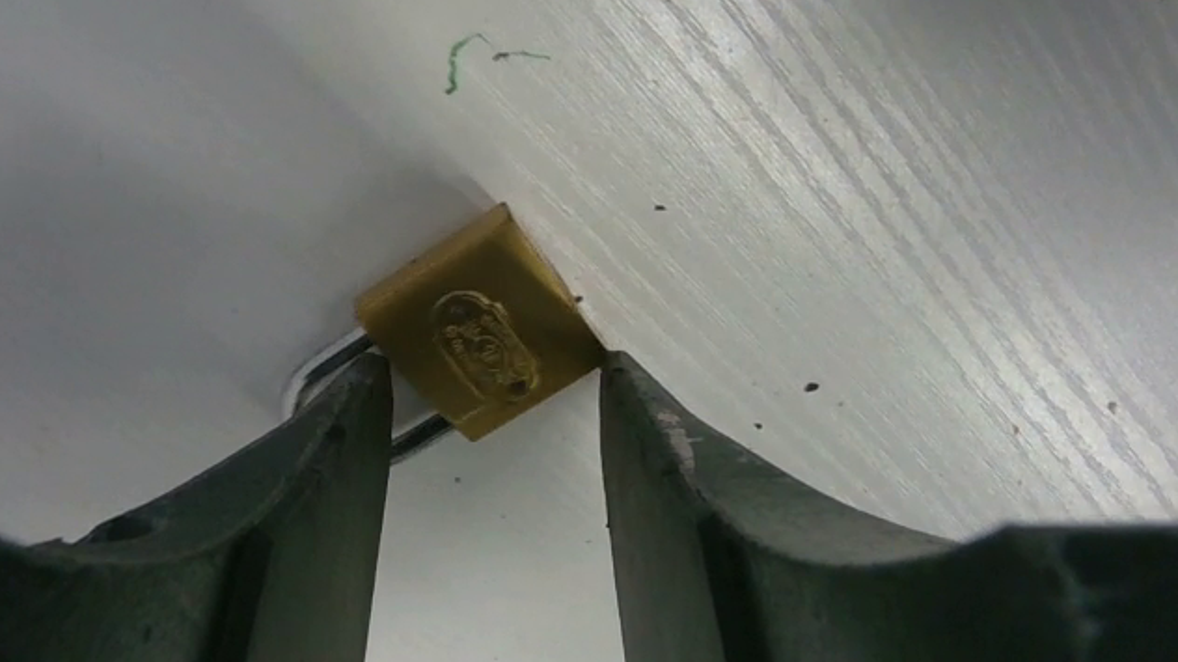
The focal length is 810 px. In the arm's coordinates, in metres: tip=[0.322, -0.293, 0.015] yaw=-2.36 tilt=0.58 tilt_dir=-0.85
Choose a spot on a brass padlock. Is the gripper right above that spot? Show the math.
Brass padlock: at (472, 319)
Going straight down, the gripper lands at: (494, 365)
Gap right in the picture ≈ -0.004 m
Gap up in the picture ≈ 0.010 m
Picture right, in the arm's axes = (cos(yaw), sin(yaw)) = (cos(-2.36), sin(-2.36)) = (-0.710, -0.704)
Picture up, in the arm's axes = (-sin(yaw), cos(yaw)) = (0.704, -0.710)
Move = gap right × picture right + gap up × picture up = -0.004 × (-0.710, -0.704) + 0.010 × (0.704, -0.710) = (0.010, -0.004) m
New position = tip + move = (0.322, -0.293) + (0.010, -0.004) = (0.332, -0.297) m
Distance to move = √(0.010² + (-0.004)²) = 0.011 m
Lined up (within 0.02 m)? 0.011 < 0.02, so yes
